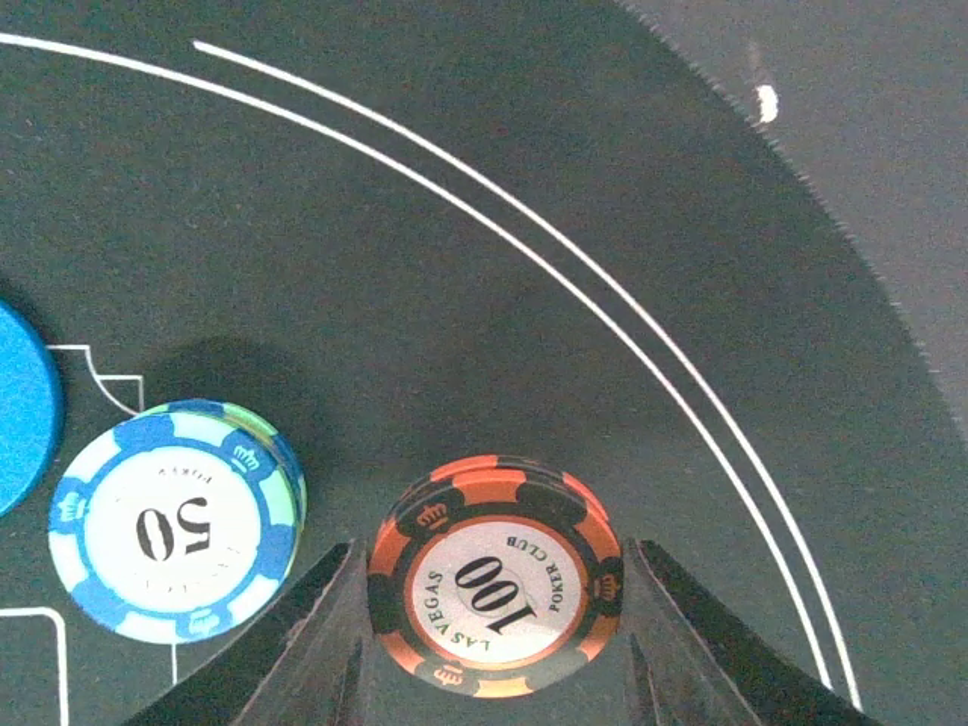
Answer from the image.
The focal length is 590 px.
1. In a straight line, how far is the red-brown chip near (x=496, y=583) from the fingertips?
0.006 meters
2. Give the two-axis move, ignoring depth, that centers the gripper on the blue round button near (x=23, y=406).
left: 0.084 meters; up: 0.020 meters
3. How far am I from the teal striped chip near (x=168, y=540), measured at the fingertips?
0.056 meters
4. How far in front of the end effector tip, along its axis, is the blue round button near (x=23, y=406)?
0.018 meters
